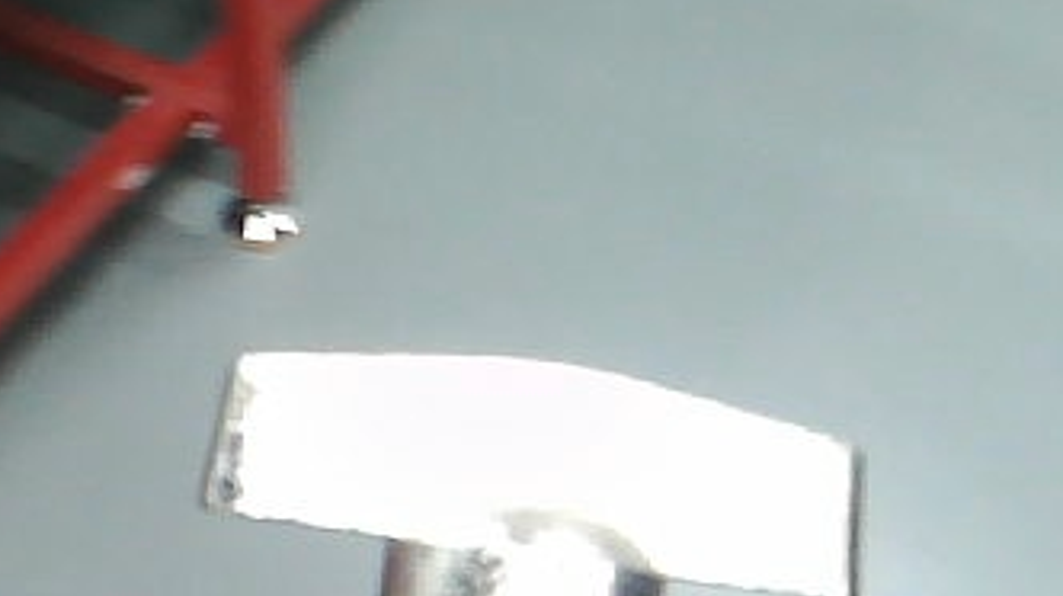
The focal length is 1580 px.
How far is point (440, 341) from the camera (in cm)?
146.9
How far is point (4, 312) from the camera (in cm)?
138.3
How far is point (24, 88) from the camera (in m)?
1.782
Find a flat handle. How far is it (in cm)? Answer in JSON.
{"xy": [545, 472], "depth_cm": 20.8}
